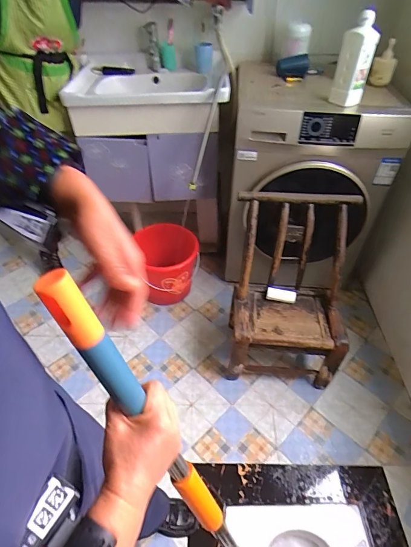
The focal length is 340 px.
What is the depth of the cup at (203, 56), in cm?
153.7
